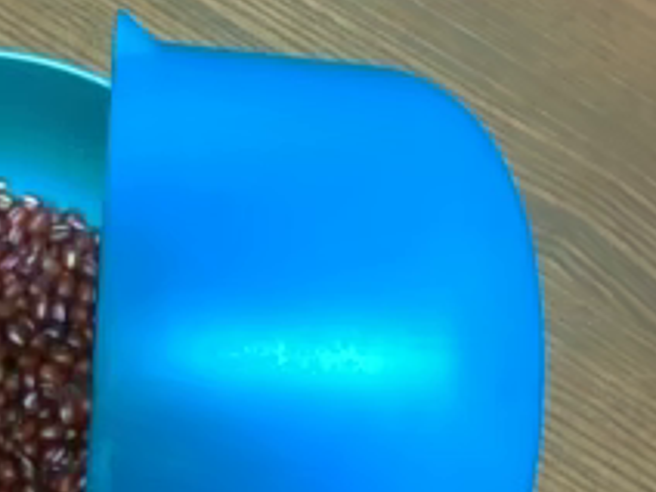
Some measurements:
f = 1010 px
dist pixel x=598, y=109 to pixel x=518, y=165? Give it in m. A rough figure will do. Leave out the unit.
0.04

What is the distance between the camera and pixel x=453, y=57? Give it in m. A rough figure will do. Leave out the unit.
0.40

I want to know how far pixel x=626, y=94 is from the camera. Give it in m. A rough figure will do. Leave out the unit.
0.42

